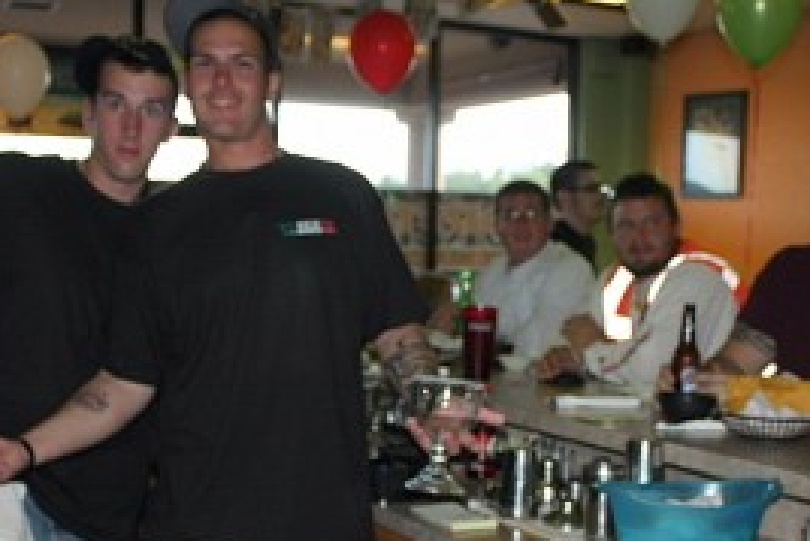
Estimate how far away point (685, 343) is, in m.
3.24
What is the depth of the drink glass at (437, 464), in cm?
227.7
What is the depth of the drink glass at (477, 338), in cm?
371.5
